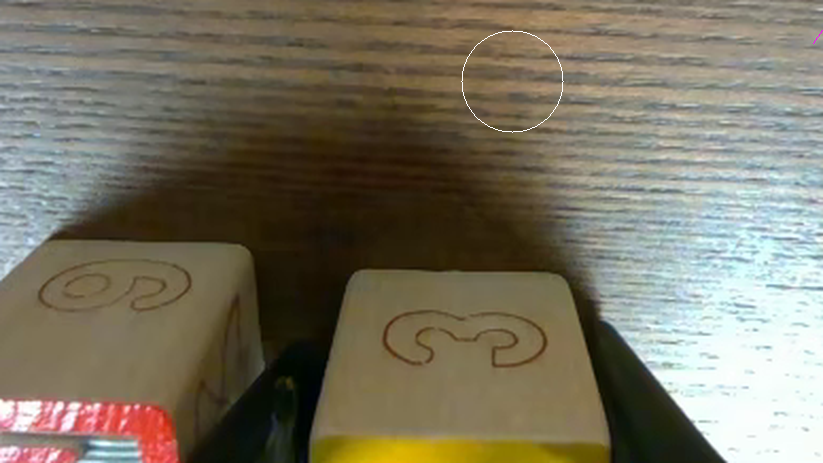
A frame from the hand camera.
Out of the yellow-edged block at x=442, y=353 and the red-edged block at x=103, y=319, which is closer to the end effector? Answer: The yellow-edged block.
